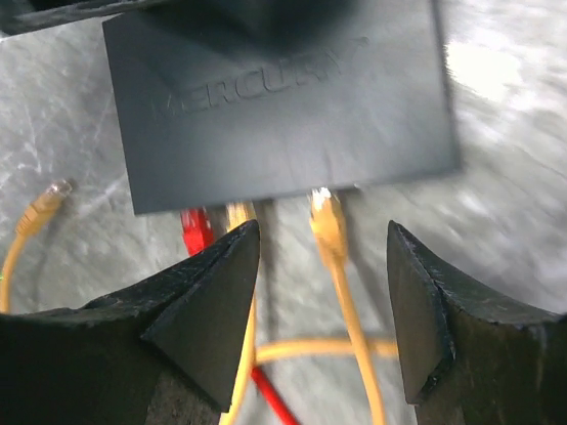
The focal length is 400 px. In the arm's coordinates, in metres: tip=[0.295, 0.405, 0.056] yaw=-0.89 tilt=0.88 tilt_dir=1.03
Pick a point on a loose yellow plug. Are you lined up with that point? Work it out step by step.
Loose yellow plug: pixel (46, 203)
Going straight down, the gripper lands at: (347, 221)
Gap right in the picture ~ -0.202 m
Gap up in the picture ~ -0.001 m
Picture right, in the arm's axes = (cos(yaw), sin(yaw)) = (cos(-0.89), sin(-0.89)) = (0.629, -0.777)
Picture up, in the arm's axes = (-sin(yaw), cos(yaw)) = (0.777, 0.629)
Move = gap right * picture right + gap up * picture up = -0.202 * (0.629, -0.777) + (-0.001) * (0.777, 0.629) = (-0.128, 0.156) m
New position = tip + move = (0.295, 0.405) + (-0.128, 0.156) = (0.167, 0.561) m
Length of the move = sqrt((-0.128)**2 + 0.156**2) = 0.202 m
Lined up (within 0.02 m)? 0.202 >= 0.02, so no
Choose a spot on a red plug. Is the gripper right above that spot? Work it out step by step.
Red plug: pixel (194, 230)
Going straight down, the gripper lands at: (347, 221)
Gap right in the picture ~ -0.079 m
Gap up in the picture ~ -0.009 m
Picture right, in the arm's axes = (cos(yaw), sin(yaw)) = (cos(-0.89), sin(-0.89)) = (0.629, -0.777)
Picture up, in the arm's axes = (-sin(yaw), cos(yaw)) = (0.777, 0.629)
Move = gap right * picture right + gap up * picture up = -0.079 * (0.629, -0.777) + (-0.009) * (0.777, 0.629) = (-0.057, 0.056) m
New position = tip + move = (0.295, 0.405) + (-0.057, 0.056) = (0.238, 0.461) m
Length of the move = sqrt((-0.057)**2 + 0.056**2) = 0.080 m
Lined up (within 0.02 m)? 0.080 >= 0.02, so no
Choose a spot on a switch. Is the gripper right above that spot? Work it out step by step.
Switch: pixel (276, 92)
Going straight down, the gripper lands at: (347, 221)
Gap right in the picture ~ -0.026 m
Gap up in the picture ~ 0.054 m
Picture right, in the arm's axes = (cos(yaw), sin(yaw)) = (cos(-0.89), sin(-0.89)) = (0.629, -0.777)
Picture up, in the arm's axes = (-sin(yaw), cos(yaw)) = (0.777, 0.629)
Move = gap right * picture right + gap up * picture up = -0.026 * (0.629, -0.777) + 0.054 * (0.777, 0.629) = (0.026, 0.054) m
New position = tip + move = (0.295, 0.405) + (0.026, 0.054) = (0.321, 0.459) m
Length of the move = sqrt(0.026**2 + 0.054**2) = 0.060 m
Lined up (within 0.02 m)? 0.060 >= 0.02, so no
